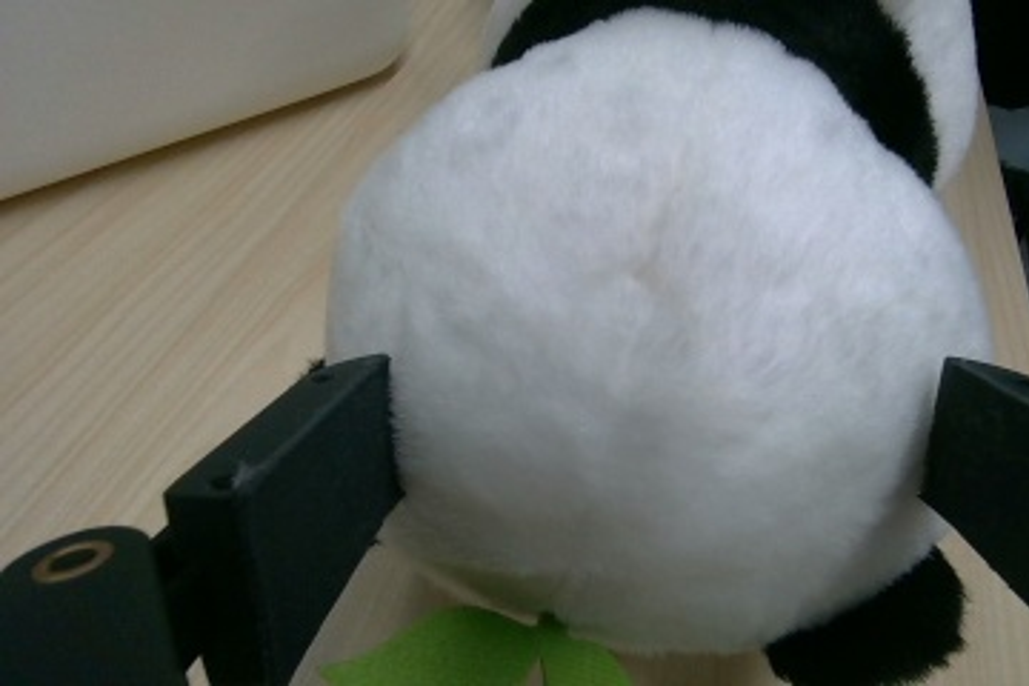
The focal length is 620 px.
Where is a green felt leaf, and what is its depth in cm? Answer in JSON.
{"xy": [478, 635], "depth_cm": 13.0}
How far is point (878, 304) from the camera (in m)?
0.081
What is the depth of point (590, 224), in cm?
7.9
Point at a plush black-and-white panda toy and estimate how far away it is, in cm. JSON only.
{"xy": [653, 278], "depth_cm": 7.6}
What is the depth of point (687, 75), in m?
0.086
